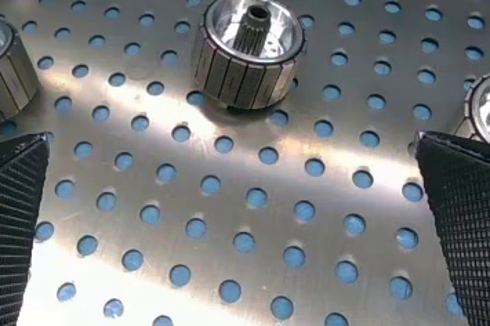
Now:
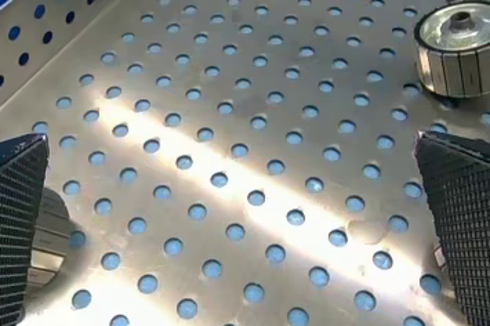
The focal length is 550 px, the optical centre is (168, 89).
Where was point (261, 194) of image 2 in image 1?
[49, 58]
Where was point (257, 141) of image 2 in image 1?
[45, 15]
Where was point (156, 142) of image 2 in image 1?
out of view
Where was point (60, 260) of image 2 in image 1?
out of view
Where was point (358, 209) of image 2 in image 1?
[136, 53]
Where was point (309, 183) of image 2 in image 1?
[93, 40]
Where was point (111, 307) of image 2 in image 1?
out of view
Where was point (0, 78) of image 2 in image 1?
out of view
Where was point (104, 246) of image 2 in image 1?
out of view
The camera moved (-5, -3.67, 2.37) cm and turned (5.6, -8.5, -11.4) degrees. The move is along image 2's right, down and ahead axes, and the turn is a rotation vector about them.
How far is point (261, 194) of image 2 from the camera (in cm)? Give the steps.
Match in image 1: (49, 58)
Lens distortion: small
With the camera's turn undone = (49, 58) rotated by (-5.6, 8.5, 11.4) degrees = (135, 97)
Shift in x = 135 − 261 = -126 px
Pixels from centre = 135 − 168 = -33 px
Depth = (focal length × move right − pixels from centre × move ahead) / shift = (550 × (-5) − (-33) × 2.37) / (-126) = (-2750 − (-78.21)) / (-126) = -2671.79 / (-126) = 21.2 cm
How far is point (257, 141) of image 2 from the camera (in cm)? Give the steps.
Match in image 1: (45, 15)
Lens distortion: small
With the camera's turn undone = (45, 15) rotated by (-5.6, 8.5, 11.4) degrees = (140, 56)
Shift in x = 140 − 257 = -117 px
Pixels from centre = 140 − 168 = -28 px
Depth = (focal length × move right − pixels from centre × move ahead) / shift = (550 × (-5) − (-28) × 2.37) / (-117) = (-2750 − (-66.36)) / (-117) = -2683.64 / (-117) = 22.9 cm
